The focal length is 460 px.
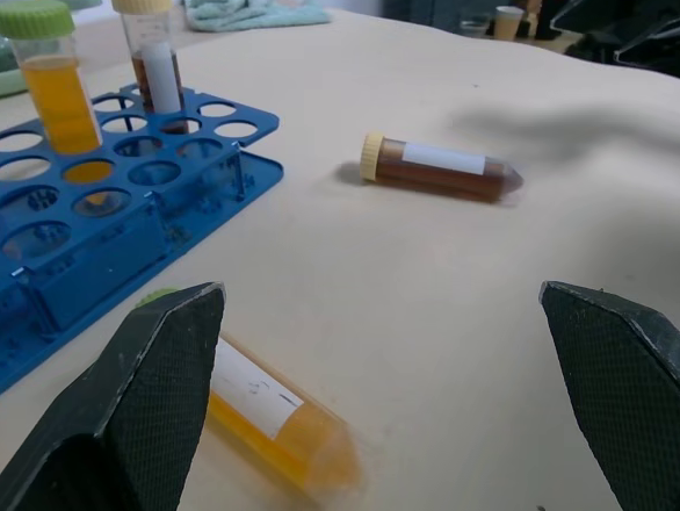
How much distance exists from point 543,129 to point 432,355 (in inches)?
11.78

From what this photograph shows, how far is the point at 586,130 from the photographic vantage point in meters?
0.41

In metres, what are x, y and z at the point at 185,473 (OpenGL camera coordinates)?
(-0.026, -0.037, -0.076)

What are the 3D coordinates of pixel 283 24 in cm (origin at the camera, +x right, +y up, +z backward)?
(-8.5, 34.8, -68.8)

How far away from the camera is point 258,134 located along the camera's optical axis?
0.29 metres

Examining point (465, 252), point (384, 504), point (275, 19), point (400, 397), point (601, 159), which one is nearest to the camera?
point (384, 504)

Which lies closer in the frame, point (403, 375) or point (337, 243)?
point (403, 375)

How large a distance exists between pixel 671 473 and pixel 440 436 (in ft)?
0.39

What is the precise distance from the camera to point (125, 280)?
231 millimetres

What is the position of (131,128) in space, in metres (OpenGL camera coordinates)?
(-0.138, 0.084, -0.301)

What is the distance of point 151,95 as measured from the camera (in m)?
0.30

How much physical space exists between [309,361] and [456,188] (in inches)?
7.00

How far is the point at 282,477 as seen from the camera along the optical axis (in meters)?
0.16

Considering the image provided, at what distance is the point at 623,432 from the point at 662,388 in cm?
1.3

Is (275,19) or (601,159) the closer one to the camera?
(601,159)

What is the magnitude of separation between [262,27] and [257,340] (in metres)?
0.61

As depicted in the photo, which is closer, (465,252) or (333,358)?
(333,358)

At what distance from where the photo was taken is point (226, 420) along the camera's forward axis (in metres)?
0.17

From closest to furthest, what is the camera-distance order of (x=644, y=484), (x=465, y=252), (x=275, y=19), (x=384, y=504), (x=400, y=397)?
(x=644, y=484), (x=384, y=504), (x=400, y=397), (x=465, y=252), (x=275, y=19)

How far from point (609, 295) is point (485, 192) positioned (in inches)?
9.42

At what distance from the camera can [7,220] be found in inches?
8.27

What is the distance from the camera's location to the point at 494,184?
308mm

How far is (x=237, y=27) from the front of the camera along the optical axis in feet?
2.17
